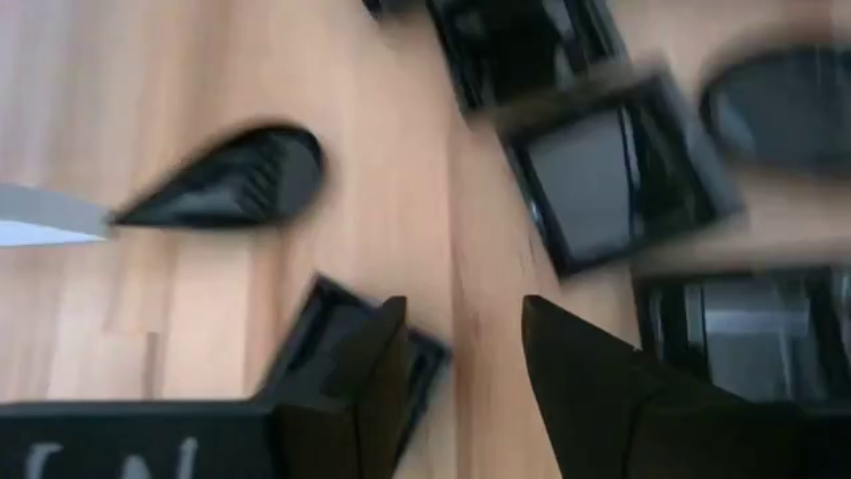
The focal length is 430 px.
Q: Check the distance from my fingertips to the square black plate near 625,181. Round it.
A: 3 in.
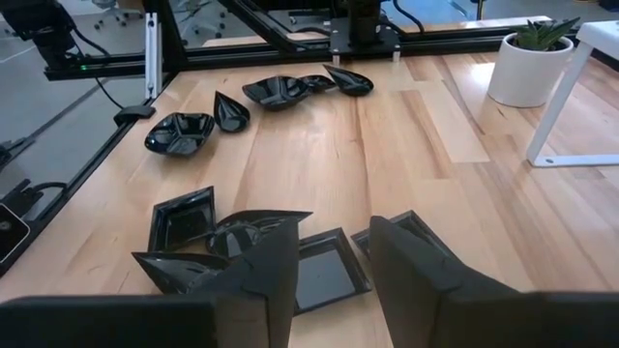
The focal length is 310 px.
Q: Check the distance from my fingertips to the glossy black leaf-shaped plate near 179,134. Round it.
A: 14 in.
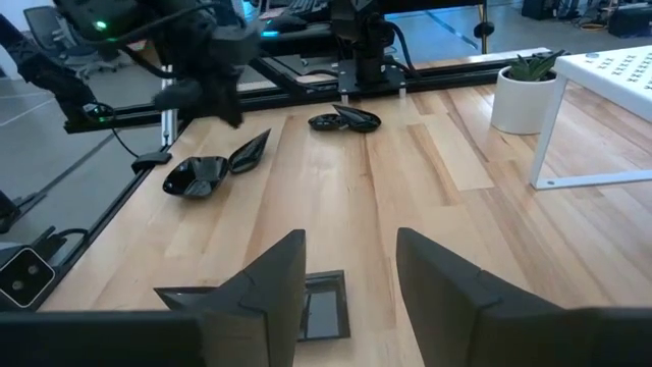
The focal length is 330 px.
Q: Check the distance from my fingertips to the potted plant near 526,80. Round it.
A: 17 in.
